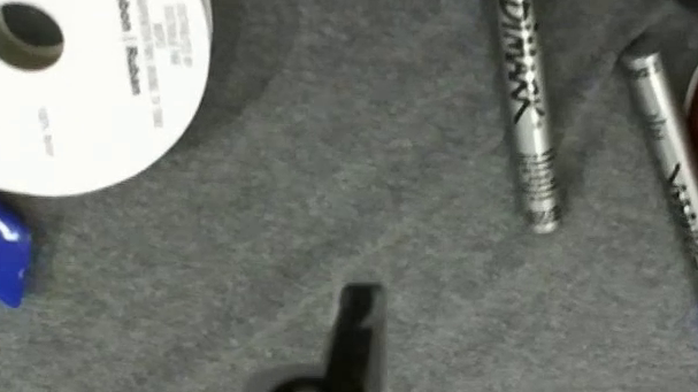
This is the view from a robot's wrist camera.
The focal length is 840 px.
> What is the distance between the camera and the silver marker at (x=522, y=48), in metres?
approx. 0.28 metres
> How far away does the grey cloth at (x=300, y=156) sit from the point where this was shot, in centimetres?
approx. 31 centimetres
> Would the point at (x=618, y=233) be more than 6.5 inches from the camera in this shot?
yes
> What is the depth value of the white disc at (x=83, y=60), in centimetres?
approx. 26 centimetres
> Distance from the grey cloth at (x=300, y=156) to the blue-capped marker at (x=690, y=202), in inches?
approx. 6 inches
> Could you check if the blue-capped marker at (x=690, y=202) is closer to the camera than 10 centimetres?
no
